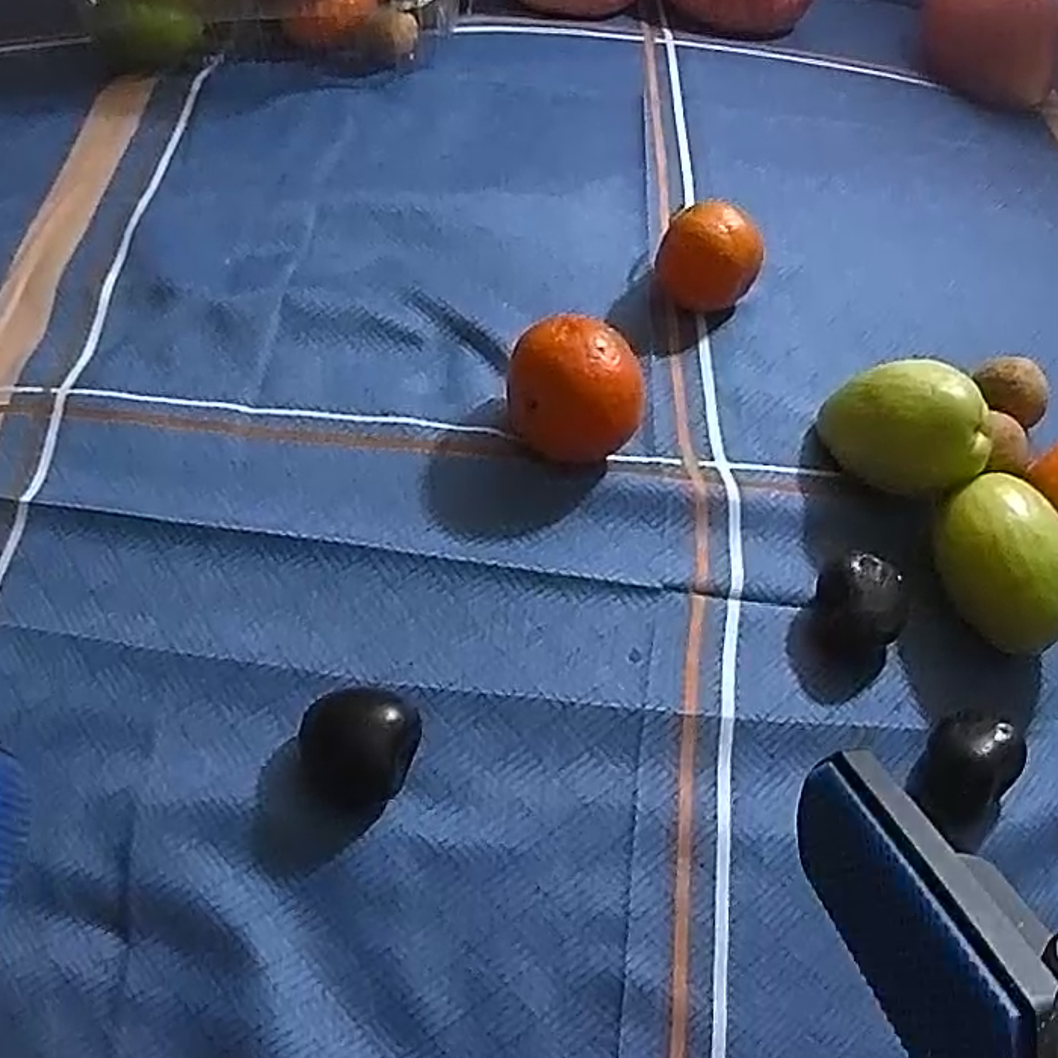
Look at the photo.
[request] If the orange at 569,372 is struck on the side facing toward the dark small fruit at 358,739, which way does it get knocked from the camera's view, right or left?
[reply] Right
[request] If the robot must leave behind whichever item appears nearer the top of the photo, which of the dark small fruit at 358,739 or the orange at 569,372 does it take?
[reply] The dark small fruit
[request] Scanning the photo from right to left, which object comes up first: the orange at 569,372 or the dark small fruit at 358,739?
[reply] The orange
